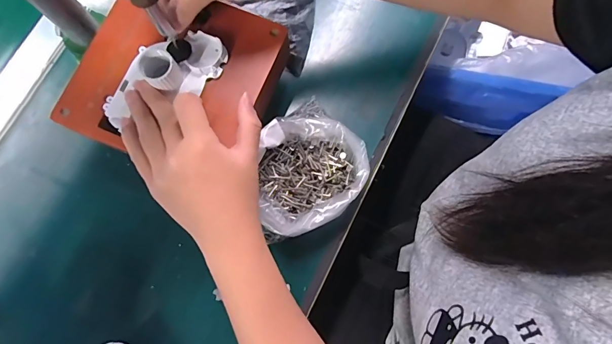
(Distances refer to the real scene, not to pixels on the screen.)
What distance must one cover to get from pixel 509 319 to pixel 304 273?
17.3cm

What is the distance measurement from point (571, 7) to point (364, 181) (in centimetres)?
19.1

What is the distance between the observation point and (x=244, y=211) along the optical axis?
0.276 metres

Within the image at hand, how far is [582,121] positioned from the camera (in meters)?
0.232

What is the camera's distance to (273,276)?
28.3 cm

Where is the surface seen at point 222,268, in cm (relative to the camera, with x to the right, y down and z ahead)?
(-6.1, 7.1, 27.2)

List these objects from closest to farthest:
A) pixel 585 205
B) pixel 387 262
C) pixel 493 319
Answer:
pixel 585 205
pixel 493 319
pixel 387 262

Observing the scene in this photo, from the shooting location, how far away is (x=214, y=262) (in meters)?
0.274

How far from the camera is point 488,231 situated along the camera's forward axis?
0.862ft

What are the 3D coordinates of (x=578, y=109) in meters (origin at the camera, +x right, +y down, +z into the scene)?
(0.178, -0.041, 0.241)

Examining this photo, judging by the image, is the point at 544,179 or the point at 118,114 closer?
the point at 544,179

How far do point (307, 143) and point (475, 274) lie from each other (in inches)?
6.90

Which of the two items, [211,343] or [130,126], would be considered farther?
[211,343]

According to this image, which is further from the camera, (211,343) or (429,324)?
(211,343)

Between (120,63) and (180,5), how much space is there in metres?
0.085

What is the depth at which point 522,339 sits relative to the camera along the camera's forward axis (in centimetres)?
22.2

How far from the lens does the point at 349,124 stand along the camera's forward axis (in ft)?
1.243

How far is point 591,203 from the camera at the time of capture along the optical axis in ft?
0.636

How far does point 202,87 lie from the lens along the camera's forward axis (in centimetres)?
30.5

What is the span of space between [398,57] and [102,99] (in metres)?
0.291

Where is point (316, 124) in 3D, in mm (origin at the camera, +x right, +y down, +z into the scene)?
(10, -42, 328)

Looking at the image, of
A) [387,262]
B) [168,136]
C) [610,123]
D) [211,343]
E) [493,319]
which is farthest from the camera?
[387,262]

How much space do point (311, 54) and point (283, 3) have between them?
0.060 metres
